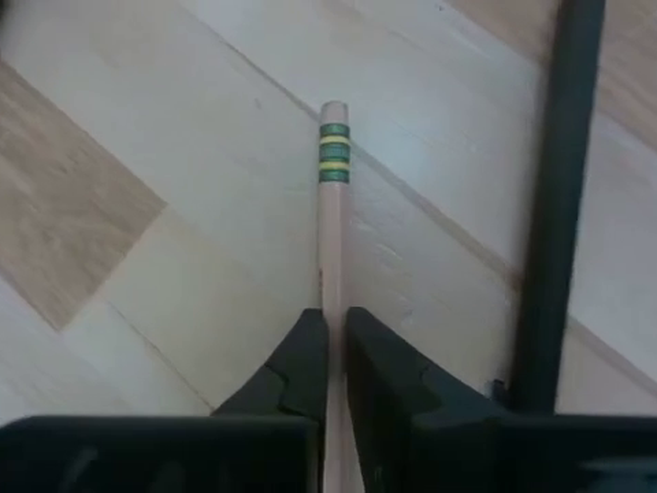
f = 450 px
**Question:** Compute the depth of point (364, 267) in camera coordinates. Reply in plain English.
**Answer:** Approximately 0.10 m.

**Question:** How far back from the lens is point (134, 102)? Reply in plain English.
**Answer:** Somewhere near 0.10 m.

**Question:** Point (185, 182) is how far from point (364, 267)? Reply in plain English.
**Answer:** I get 0.04 m.

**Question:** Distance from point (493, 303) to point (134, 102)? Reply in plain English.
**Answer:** Around 0.09 m.

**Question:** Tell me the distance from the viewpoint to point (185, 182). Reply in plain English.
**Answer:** That's 0.10 m.

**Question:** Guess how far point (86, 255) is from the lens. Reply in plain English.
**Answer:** It's 0.10 m away.

